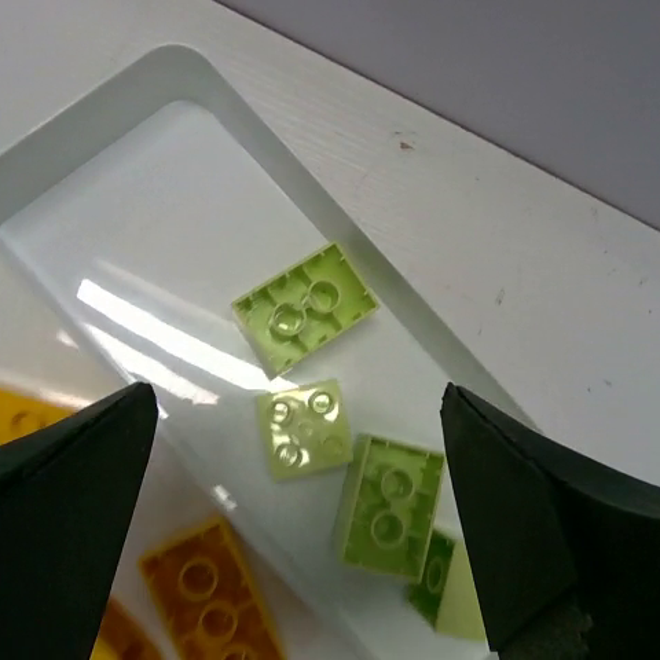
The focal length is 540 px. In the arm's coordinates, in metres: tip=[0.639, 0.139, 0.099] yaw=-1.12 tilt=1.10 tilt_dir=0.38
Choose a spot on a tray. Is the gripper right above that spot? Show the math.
Tray: pixel (239, 116)
Where the gripper would land: (282, 410)
Offset right in the picture ≈ -0.021 m
Offset up in the picture ≈ 0.117 m
Picture right, in the arm's axes = (cos(yaw), sin(yaw)) = (cos(-1.12), sin(-1.12)) = (0.436, -0.900)
Picture up, in the arm's axes = (-sin(yaw), cos(yaw)) = (0.900, 0.436)
Move = offset right × picture right + offset up × picture up = -0.021 × (0.436, -0.900) + 0.117 × (0.900, 0.436) = (0.096, 0.070) m
Goal = tip + move = (0.639, 0.139) + (0.096, 0.070) = (0.735, 0.209) m
Length of the move = √(0.096² + 0.070²) = 0.119 m
Lined up (within 0.02 m)? 0.119 ≥ 0.02, so no
